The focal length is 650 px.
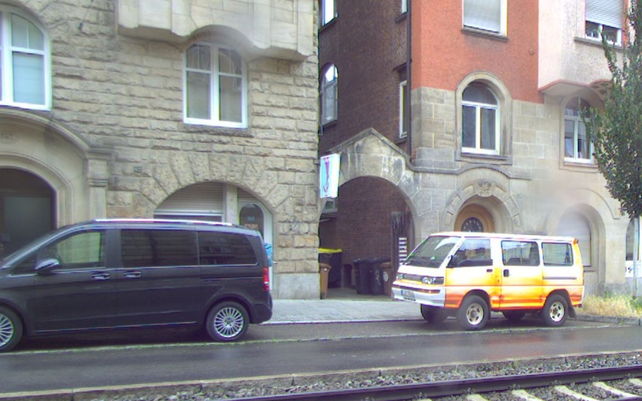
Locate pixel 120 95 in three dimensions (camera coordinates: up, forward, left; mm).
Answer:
(2111, 15240, 4187)

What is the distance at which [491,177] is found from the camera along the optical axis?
18598 mm

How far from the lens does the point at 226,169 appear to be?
52.1ft

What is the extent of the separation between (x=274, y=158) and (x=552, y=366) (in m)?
9.47

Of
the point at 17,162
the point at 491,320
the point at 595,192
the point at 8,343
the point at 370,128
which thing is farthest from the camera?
the point at 595,192

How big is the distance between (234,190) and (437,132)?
5.78 m

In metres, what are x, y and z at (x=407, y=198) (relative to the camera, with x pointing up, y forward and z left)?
(0.05, 17.70, -2.37)

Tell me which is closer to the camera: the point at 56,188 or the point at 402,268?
the point at 402,268

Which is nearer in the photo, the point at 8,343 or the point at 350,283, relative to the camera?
the point at 8,343

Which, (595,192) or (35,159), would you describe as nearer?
(35,159)

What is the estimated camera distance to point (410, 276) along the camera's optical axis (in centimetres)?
1305

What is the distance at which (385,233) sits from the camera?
19.7 m

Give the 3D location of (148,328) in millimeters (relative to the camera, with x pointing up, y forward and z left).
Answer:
(-2156, 11814, 2925)

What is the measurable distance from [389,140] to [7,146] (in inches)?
336

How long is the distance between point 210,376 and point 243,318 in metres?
1.03

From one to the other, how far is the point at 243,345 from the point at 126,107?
6.79 m

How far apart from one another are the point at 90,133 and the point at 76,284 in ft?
17.9

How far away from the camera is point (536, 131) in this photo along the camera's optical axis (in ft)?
63.4

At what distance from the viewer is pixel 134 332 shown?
37.5 ft

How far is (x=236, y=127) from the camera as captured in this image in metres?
16.0

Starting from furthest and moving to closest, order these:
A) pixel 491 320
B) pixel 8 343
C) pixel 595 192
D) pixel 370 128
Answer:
1. pixel 595 192
2. pixel 370 128
3. pixel 491 320
4. pixel 8 343

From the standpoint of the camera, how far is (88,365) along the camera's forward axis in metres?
9.41

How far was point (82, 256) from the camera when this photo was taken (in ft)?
34.1
